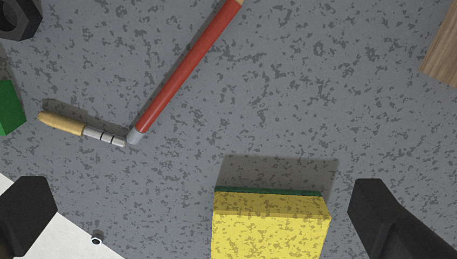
Question: remaining gripper advance to the pen at (185,68)?
A: 9.6 centimeters
B: 20.9 centimeters
Answer: A

Question: Figure out the distance from the fingertips to the nut at (98,239).
A: 20.0 centimeters
B: 10.5 centimeters
C: 38.2 centimeters
Answer: A

Question: Left/right offset of the nut at (25,20) with respect to the end effector?
A: right: 10.5 centimeters
B: left: 10.5 centimeters
Answer: B

Question: Please report the left/right offset of the plug at (78,128) from the gripper.
A: left: 9.5 centimeters
B: right: 9.5 centimeters
Answer: A

Question: how much to move the arm left or right and up or down so it lines up with the spot at pixel (260,6)
A: right: 2.7 centimeters, then up: 5.2 centimeters
B: right: 2.7 centimeters, then down: 5.2 centimeters
C: left: 2.7 centimeters, then down: 5.2 centimeters
D: left: 2.7 centimeters, then up: 5.2 centimeters
Answer: A

Question: What distance is the spot at pixel (184,102) from the robot's fingertips?
A: 1.2 centimeters
B: 10.7 centimeters
C: 2.5 centimeters
D: 5.1 centimeters
Answer: B

Question: Horizontally speaking, is the pen at (185,68) right of the tool tip?
A: No
B: Yes
Answer: A

Question: If I wanted my jaws lined up with the sponge at (268,223), how far would I slide sideways?
A: left: 3.8 centimeters
B: right: 3.8 centimeters
Answer: B

